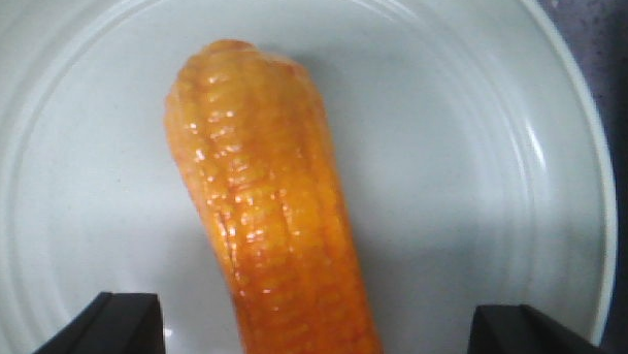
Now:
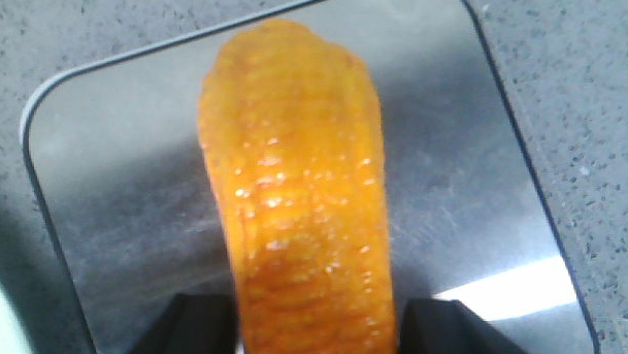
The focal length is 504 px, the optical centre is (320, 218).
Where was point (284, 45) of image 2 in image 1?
moved
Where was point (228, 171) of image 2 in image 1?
moved
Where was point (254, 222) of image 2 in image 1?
moved
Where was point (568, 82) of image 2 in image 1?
out of view
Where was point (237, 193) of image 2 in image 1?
moved
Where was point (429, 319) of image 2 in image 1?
on the gripper
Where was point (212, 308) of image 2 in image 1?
on the gripper
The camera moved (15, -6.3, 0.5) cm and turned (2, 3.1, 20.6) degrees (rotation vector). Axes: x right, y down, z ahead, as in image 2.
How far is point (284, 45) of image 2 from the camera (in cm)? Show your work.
In image 1: it moved, so can't triangulate
Depth: about 10.5 cm
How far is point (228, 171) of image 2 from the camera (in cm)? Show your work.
In image 1: it moved, so can't triangulate
Depth: about 10.5 cm
